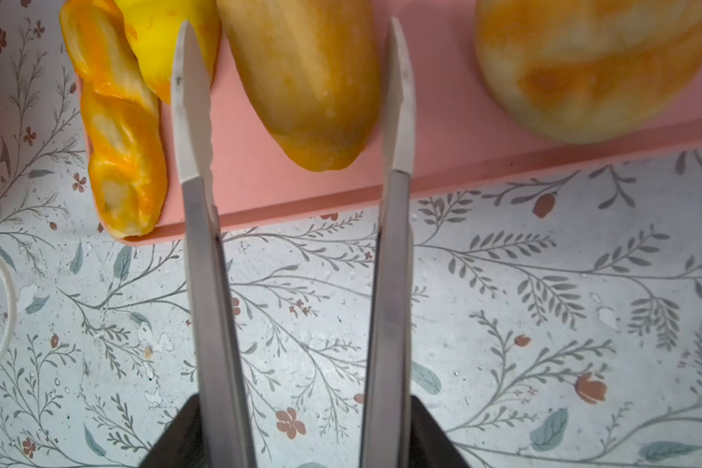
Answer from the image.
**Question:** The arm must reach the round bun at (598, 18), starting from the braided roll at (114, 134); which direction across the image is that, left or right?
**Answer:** right

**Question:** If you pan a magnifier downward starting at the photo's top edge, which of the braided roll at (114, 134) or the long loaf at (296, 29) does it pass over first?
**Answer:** the long loaf

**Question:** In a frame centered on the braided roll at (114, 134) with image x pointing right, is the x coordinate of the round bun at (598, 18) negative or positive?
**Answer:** positive

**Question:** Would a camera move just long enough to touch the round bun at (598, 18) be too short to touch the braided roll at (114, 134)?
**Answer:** yes

